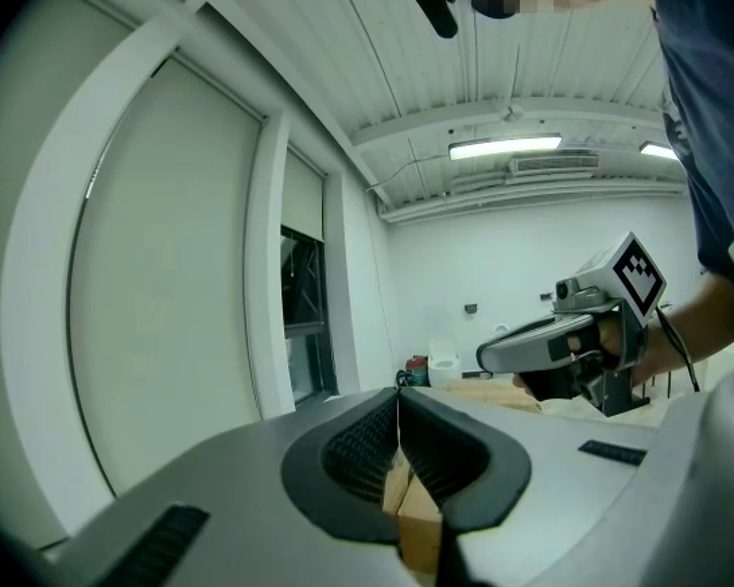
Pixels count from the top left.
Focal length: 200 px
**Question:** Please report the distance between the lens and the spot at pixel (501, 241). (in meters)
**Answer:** 2.409 m, roughly.

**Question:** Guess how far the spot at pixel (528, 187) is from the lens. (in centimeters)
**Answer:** 189.4 cm, roughly.

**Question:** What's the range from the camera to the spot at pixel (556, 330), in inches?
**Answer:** Roughly 4.8 in from the viewpoint.

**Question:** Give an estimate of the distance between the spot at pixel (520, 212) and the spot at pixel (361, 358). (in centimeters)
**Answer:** Roughly 289.0 cm in a straight line.

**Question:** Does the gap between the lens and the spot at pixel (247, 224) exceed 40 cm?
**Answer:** Yes.

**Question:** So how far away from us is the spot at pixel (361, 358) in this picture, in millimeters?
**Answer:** The camera is 1713 mm from the spot at pixel (361, 358).

